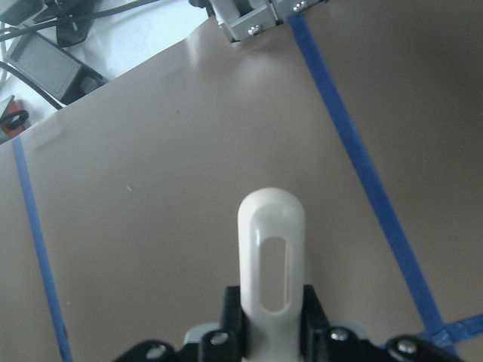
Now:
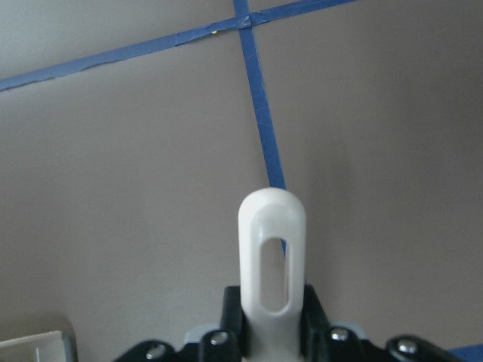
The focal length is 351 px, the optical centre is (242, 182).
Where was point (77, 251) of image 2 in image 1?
out of view
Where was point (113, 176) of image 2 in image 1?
out of view
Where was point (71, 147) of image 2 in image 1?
out of view
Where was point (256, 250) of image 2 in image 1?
moved
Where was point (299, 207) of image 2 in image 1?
moved
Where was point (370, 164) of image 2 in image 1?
out of view
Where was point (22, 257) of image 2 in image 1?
out of view
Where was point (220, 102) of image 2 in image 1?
out of view
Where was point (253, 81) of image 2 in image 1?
out of view
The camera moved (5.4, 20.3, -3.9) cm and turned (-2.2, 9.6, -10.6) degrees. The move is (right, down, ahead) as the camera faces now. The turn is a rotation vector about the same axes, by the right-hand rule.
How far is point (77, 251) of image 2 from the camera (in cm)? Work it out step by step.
In image 1: out of view, so can't triangulate
Depth by eye ≈ 24.3 cm
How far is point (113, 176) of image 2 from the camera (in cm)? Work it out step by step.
In image 1: out of view, so can't triangulate
Depth by eye ≈ 24.6 cm
